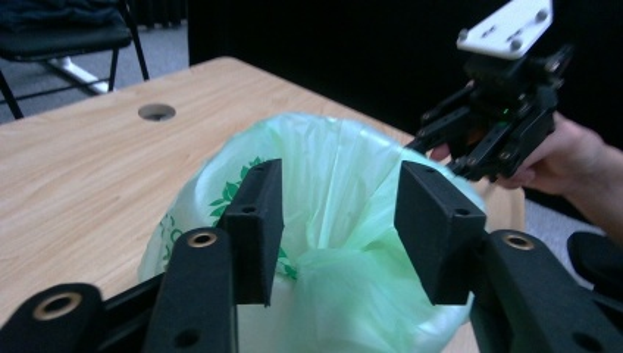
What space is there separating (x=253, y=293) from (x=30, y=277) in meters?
0.27

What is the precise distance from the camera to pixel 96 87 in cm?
146.6

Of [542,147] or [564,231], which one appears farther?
[564,231]

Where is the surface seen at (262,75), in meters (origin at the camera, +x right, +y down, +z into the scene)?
(-0.093, -0.195, 0.616)

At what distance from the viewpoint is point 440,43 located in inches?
43.68

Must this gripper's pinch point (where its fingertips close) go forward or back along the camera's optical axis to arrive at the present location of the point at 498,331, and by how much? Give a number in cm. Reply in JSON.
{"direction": "back", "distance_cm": 4.7}

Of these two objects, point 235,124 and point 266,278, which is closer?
point 266,278

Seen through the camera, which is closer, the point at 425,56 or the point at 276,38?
the point at 425,56

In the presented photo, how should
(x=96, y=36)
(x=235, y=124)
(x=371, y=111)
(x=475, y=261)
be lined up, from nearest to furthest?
(x=475, y=261) → (x=235, y=124) → (x=96, y=36) → (x=371, y=111)

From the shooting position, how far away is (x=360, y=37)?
121.8 centimetres

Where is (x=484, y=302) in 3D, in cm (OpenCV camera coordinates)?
(3.9, 2.8, 7.1)

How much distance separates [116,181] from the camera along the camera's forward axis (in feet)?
1.12

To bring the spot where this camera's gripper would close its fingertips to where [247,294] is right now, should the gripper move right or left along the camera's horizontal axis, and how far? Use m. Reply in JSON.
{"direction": "left", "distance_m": 0.026}

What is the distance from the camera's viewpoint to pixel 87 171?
343mm

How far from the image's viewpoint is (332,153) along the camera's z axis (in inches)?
7.37

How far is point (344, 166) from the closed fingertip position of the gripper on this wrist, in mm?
75

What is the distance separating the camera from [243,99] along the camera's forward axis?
0.53 meters

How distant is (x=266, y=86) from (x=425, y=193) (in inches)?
21.24

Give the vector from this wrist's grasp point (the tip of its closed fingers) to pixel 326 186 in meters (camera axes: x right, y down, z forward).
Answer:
(-0.001, -0.001, 0.070)

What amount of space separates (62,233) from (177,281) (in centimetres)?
30.0

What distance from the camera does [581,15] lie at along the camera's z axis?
911mm

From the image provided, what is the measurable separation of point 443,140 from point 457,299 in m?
0.23

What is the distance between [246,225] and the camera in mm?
74

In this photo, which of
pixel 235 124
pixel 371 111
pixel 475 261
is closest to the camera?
pixel 475 261

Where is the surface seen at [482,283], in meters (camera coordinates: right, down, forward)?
(0.039, 0.024, 0.072)

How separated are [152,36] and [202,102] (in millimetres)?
2032

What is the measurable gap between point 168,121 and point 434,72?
3.341ft
